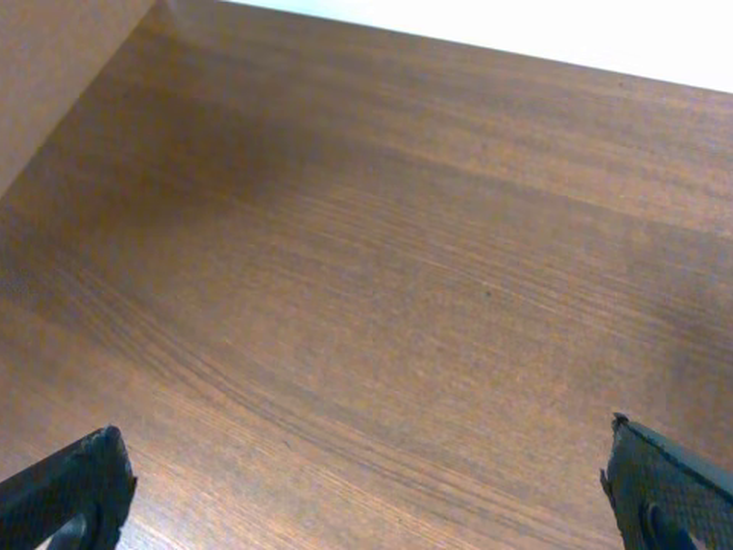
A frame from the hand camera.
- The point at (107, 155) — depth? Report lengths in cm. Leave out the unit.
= 54.8
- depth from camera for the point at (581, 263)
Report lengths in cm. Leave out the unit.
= 39.7
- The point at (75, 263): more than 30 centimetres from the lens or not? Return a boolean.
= True
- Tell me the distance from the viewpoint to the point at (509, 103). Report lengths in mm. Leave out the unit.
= 477
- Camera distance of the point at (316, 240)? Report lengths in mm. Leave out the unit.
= 452
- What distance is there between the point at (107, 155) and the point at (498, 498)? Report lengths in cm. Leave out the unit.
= 51.7
